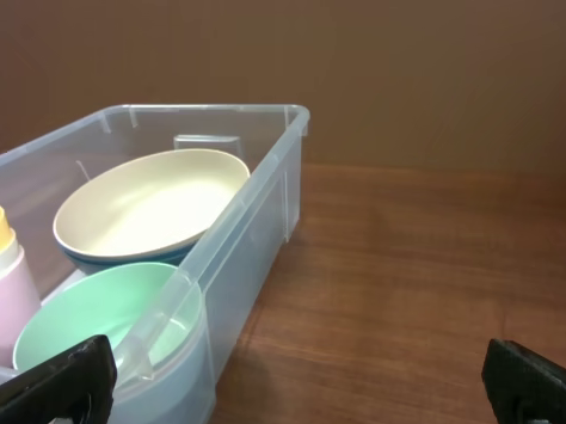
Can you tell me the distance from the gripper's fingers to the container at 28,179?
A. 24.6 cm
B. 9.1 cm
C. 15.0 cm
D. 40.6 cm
D.
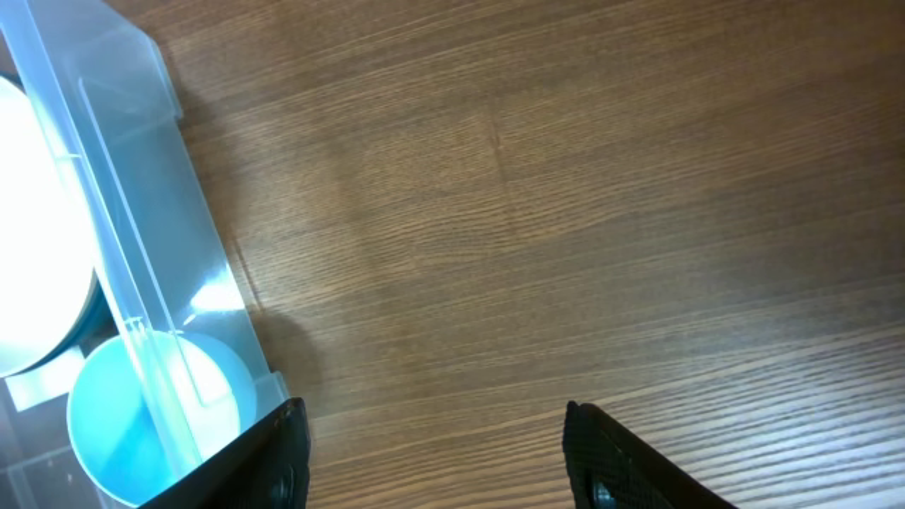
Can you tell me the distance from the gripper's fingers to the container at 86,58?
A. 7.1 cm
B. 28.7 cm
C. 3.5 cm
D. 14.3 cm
B.
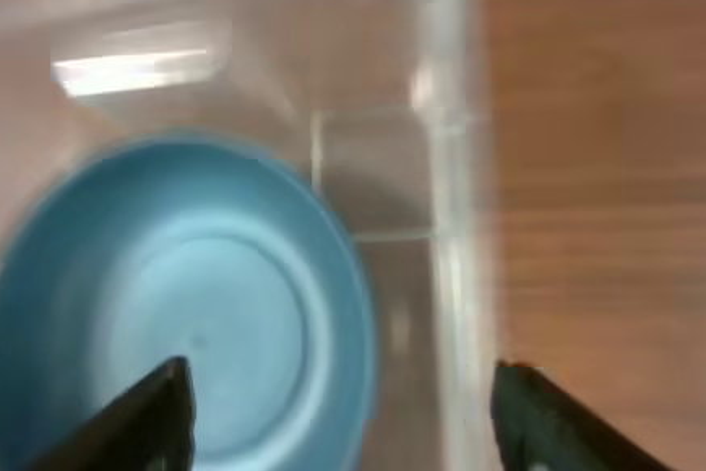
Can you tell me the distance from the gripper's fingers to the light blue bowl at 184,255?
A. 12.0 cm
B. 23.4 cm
B.
